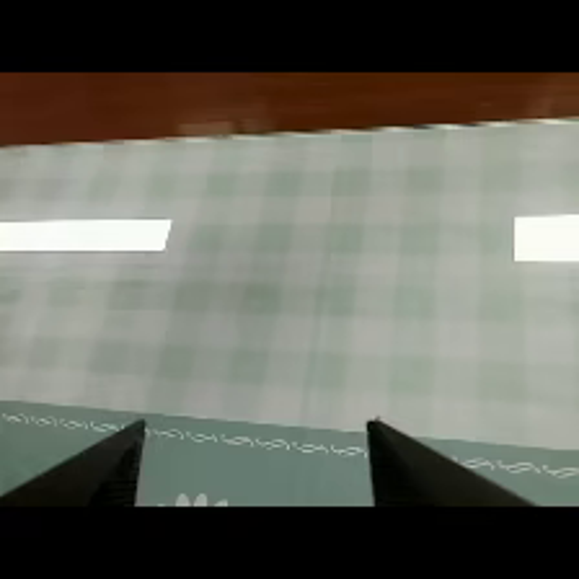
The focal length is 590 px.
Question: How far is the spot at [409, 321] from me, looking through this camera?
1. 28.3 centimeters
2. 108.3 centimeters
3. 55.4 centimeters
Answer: 3. 55.4 centimeters

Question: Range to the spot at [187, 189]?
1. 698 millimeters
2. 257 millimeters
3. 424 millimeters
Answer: 1. 698 millimeters

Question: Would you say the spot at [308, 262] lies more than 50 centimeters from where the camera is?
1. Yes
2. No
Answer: 1. Yes

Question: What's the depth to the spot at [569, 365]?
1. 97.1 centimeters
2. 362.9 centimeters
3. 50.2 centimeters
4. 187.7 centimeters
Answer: 3. 50.2 centimeters

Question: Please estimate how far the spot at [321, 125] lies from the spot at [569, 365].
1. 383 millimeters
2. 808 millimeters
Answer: 1. 383 millimeters

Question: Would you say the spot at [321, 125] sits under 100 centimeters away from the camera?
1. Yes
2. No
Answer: 1. Yes

